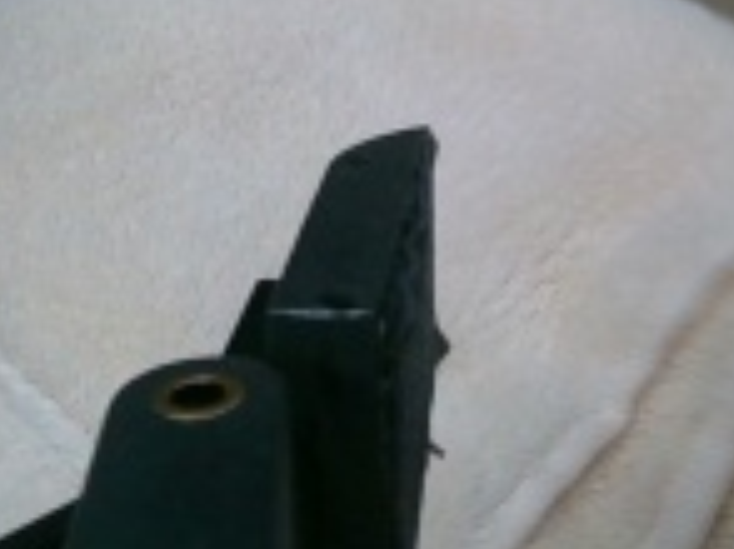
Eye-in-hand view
**Question:** Estimate the camera's range to the spot at pixel x=62, y=491.
Options: 139 millimetres | 1443 millimetres | 662 millimetres | 304 millimetres
**Answer:** 139 millimetres

**Question:** Find out if the spot at pixel x=696, y=441 is farther than 200 millimetres from the camera
Options: Yes | No
**Answer:** No

**Question:** How far is it from the spot at pixel x=601, y=311 over to the spot at pixel x=62, y=491?
Options: 35 millimetres | 74 millimetres
**Answer:** 74 millimetres

**Question:** camera to the spot at pixel x=631, y=491 distance pls
Options: 241 millimetres | 142 millimetres | 687 millimetres | 406 millimetres
**Answer:** 142 millimetres

**Question:** Quick check: how far is the spot at pixel x=696, y=441 from the spot at pixel x=32, y=396?
Options: 187 millimetres | 394 millimetres | 88 millimetres
**Answer:** 88 millimetres

**Question:** Say the depth of the spot at pixel x=32, y=396.
Options: 503 millimetres | 278 millimetres | 154 millimetres | 85 millimetres
**Answer:** 154 millimetres

**Question:** What's the range from the camera to the spot at pixel x=27, y=127?
Options: 324 millimetres | 1091 millimetres | 177 millimetres | 595 millimetres
**Answer:** 177 millimetres

